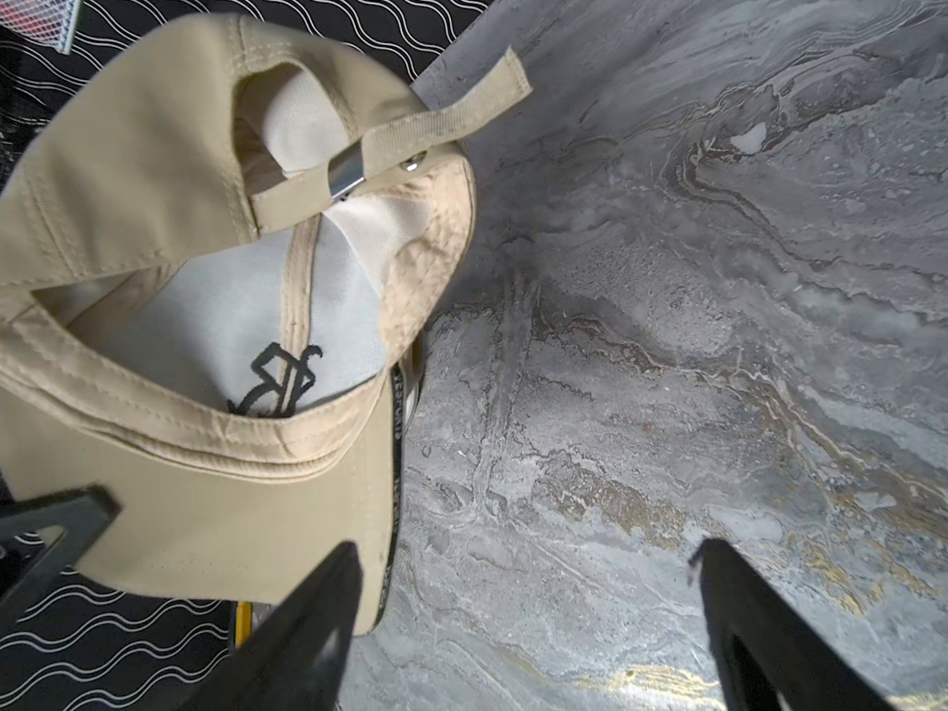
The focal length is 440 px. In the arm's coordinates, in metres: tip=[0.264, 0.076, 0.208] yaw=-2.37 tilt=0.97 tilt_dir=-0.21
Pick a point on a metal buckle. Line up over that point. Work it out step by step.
Metal buckle: at (349, 176)
Going straight down, the gripper lands at: (765, 502)
Gap right in the image ~ -0.082 m
Gap up in the image ~ 0.118 m
Image right, in the arm's axes = (cos(yaw), sin(yaw)) = (cos(-2.37), sin(-2.37)) = (-0.717, -0.697)
Image up, in the arm's axes = (-sin(yaw), cos(yaw)) = (0.697, -0.717)
Move = gap right * image right + gap up * image up = -0.082 * (-0.717, -0.697) + 0.118 * (0.697, -0.717) = (0.141, -0.027) m
Target = tip + move = (0.264, 0.076) + (0.141, -0.027) = (0.405, 0.049) m
Length of the move = sqrt(0.141**2 + (-0.027)**2) = 0.144 m
Lined up before the move (within 0.02 m)? 0.144 >= 0.02, so no
